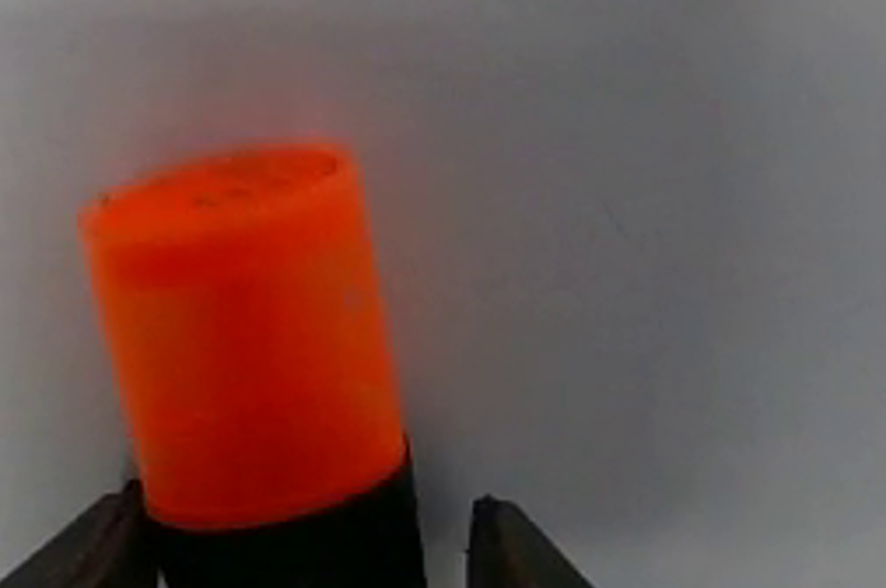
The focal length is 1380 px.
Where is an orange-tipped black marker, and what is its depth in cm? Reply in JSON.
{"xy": [236, 274], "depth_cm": 12.1}
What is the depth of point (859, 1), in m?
0.13
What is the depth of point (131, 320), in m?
0.12
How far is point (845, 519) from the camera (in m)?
0.16
